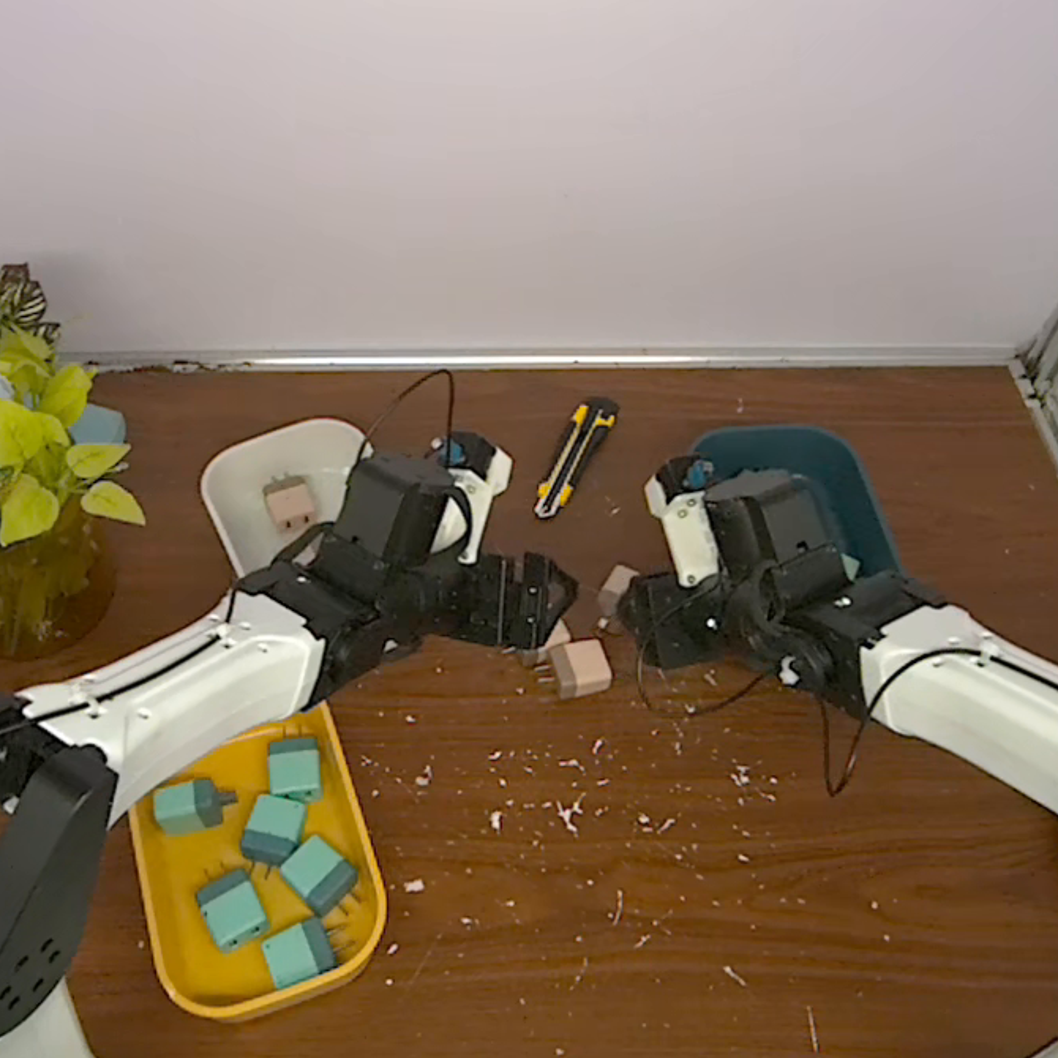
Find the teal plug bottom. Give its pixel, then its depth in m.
(319, 875), 0.853 m
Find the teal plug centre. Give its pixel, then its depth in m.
(273, 826), 0.887 m
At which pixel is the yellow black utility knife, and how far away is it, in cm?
(589, 422), 116.1 cm
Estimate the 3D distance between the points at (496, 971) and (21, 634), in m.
0.493
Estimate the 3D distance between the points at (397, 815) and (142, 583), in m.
0.319
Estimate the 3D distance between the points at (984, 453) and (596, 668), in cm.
51.7
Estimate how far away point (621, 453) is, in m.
1.148
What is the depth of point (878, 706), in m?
0.625
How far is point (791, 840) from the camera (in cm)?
89.6
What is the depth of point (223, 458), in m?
1.075
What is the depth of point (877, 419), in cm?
120.6
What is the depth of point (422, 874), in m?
0.883
